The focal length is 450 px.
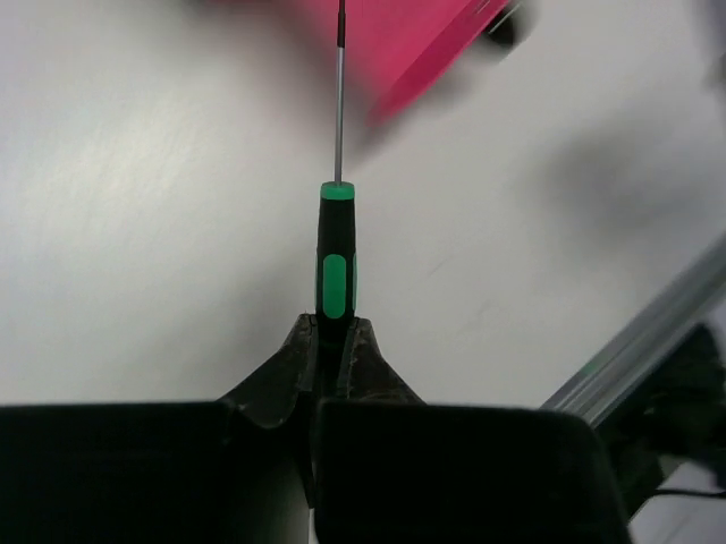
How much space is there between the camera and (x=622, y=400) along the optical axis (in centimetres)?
39.6

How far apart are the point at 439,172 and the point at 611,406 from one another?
0.267 meters

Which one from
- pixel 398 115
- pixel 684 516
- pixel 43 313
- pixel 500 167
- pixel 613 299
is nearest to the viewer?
pixel 43 313

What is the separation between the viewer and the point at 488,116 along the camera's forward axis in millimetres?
322

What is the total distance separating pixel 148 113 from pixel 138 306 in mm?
107

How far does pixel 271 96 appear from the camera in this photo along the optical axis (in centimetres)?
26.6

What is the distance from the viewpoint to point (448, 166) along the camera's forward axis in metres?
0.314

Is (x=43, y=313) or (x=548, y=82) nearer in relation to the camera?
(x=43, y=313)

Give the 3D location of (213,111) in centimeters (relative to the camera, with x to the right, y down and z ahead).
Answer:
(-8.1, -9.5, 25.5)

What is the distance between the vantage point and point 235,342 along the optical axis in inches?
10.76

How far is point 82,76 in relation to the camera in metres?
0.230

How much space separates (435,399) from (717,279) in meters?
0.335

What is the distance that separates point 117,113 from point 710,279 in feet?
1.731

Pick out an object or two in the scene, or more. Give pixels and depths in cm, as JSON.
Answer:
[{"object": "screwdriver", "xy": [336, 261], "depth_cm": 12.7}]

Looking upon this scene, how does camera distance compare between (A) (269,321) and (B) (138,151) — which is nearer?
(B) (138,151)

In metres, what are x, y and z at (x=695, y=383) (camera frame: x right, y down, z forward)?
(0.327, 0.103, 0.421)

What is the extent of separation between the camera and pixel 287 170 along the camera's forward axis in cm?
27.4

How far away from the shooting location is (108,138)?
0.238 m
